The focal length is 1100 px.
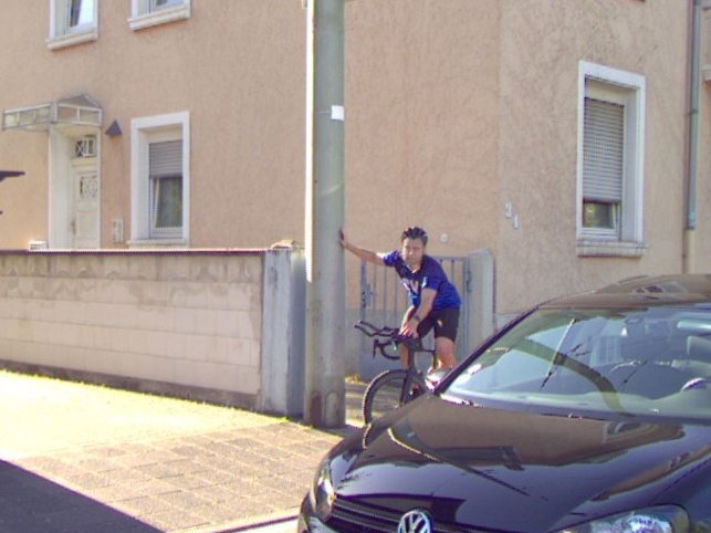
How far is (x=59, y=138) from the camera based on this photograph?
18.0 m

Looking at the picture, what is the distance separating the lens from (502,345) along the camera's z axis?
5.52 m

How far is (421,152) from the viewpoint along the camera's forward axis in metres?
13.3

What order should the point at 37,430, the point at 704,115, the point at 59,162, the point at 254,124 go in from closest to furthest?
1. the point at 37,430
2. the point at 254,124
3. the point at 704,115
4. the point at 59,162

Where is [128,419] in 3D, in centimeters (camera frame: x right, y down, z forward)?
(-192, 125, 915)

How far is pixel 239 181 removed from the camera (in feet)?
49.8

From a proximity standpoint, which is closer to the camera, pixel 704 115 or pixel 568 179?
pixel 568 179

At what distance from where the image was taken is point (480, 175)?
504 inches

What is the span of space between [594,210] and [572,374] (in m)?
9.25

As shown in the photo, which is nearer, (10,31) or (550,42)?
(550,42)

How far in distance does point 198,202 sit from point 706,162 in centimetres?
713

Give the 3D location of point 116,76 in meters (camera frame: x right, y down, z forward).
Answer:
(-3.74, -2.86, 16.85)

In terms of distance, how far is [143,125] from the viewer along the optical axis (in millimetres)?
16518

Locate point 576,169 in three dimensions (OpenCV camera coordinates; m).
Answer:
(2.55, -1.11, 13.92)

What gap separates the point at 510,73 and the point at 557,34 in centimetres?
112

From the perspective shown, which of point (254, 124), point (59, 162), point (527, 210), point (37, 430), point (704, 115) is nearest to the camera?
point (37, 430)

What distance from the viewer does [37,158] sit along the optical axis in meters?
18.2

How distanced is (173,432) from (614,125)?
840 centimetres

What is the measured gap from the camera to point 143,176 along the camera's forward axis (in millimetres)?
16556

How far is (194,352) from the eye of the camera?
10785 millimetres

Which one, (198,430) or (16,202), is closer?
(198,430)

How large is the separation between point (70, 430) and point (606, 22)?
29.3 ft

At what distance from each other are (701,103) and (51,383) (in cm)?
982
